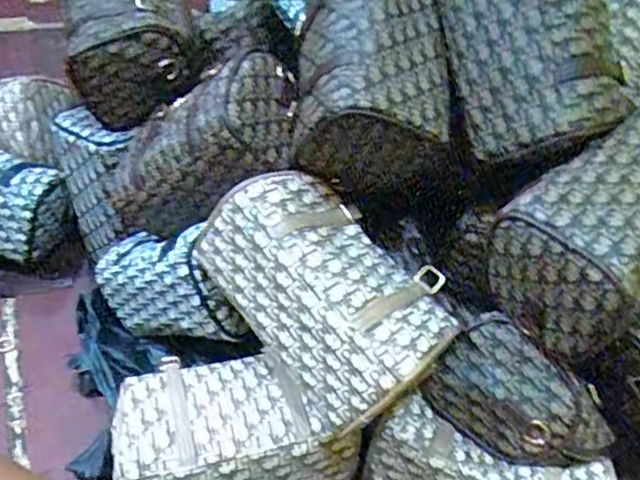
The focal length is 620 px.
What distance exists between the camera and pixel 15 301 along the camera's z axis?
0.844 meters

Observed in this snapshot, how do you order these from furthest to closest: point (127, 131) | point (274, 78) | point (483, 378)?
1. point (127, 131)
2. point (274, 78)
3. point (483, 378)

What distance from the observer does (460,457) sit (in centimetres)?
56.3

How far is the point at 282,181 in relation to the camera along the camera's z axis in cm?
56.4

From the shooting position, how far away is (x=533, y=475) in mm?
561

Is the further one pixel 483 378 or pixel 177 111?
pixel 177 111

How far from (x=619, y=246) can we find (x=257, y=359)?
361 millimetres

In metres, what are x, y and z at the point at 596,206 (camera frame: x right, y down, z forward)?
(0.207, -0.025, 0.465)

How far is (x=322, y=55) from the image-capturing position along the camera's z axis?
0.554m

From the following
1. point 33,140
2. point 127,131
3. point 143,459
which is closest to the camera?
point 143,459

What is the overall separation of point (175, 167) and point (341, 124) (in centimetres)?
22.0

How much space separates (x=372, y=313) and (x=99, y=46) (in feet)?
1.610

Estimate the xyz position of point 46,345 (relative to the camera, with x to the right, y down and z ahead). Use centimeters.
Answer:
(-35.5, 13.7, 79.2)

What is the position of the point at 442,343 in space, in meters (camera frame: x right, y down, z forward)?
(0.105, 0.089, 0.522)

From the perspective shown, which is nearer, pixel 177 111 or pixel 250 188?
pixel 250 188

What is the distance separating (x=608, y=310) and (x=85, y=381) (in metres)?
0.592

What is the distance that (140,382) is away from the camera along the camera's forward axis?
0.604m

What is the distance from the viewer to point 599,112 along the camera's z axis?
51.9cm

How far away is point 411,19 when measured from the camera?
57.3 centimetres

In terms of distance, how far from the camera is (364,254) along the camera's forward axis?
1.915 ft

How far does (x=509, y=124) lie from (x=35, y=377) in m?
0.624

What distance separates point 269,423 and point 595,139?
1.257ft

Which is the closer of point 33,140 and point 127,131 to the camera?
point 127,131
